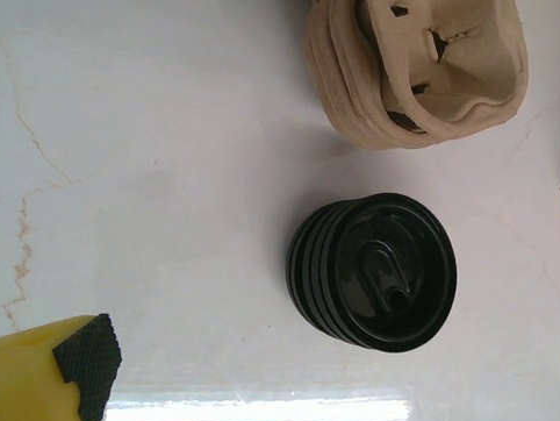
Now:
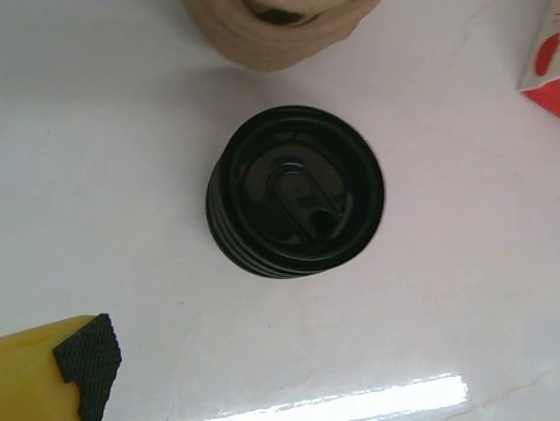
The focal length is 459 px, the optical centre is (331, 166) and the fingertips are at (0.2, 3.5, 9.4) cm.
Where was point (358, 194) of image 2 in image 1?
[428, 280]
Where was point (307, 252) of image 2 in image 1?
[376, 327]
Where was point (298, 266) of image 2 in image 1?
[368, 341]
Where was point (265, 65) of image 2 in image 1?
[372, 147]
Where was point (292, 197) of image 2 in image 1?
[375, 272]
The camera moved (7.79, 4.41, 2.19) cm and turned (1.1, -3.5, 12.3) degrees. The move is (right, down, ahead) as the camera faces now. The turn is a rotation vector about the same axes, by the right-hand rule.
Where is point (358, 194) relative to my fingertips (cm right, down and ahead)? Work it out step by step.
Match in image 1: (428, 280)
Lens distortion: small
Without the rotation = (428, 280) rotated by (-1.1, 3.5, -12.3) degrees = (482, 264)
Shift in x = 482 - 358 = 124 px
Pixels from centre = 482 - 331 = 151 px
Depth = (focal length * move right - pixels from centre * move ahead) / shift = (459 * 7.79 - 151 * 2.19) / 124 = (3575.61 - 330.69) / 124 = 3244.92 / 124 = 26.2 cm
Right of the camera = (x - centre x) * depth / focal length = (358 - 331) * 26.2 / 459 = 1.5 cm
Down from the camera = (y - centre y) * depth / focal length = (194 - 166) * 26.2 / 459 = 1.6 cm
Offset = (right, down, depth) - fingertips = (1.5, 1.6, 26.2) - (0.2, 3.5, 9.4) = (1.3, -1.9, 16.8) cm
If I closed now, would that point be between the fingertips? no
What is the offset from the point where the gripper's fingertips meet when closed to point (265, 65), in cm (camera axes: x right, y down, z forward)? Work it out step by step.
Match in image 1: (372, 147)
Lens distortion: small
Without the rotation = (372, 147) rotated by (-1.1, 3.5, -12.3) degrees = (396, 144)
Shift in x = 396 - 265 = 131 px
Pixels from centre = 396 - 331 = 65 px
Depth = (focal length * move right - pixels from centre * move ahead) / shift = (459 * 7.79 - 65 * 2.19) / 131 = (3575.61 - 142.35) / 131 = 3433.26 / 131 = 26.2 cm
Right of the camera = (x - centre x) * depth / focal length = (265 - 331) * 26.2 / 459 = -3.8 cm
Down from the camera = (y - centre y) * depth / focal length = (65 - 166) * 26.2 / 459 = -5.8 cm
Offset = (right, down, depth) - fingertips = (-3.8, -5.8, 26.2) - (0.2, 3.5, 9.4) = (-4.0, -9.3, 16.8) cm
If I closed now, would that point be between the fingertips? no
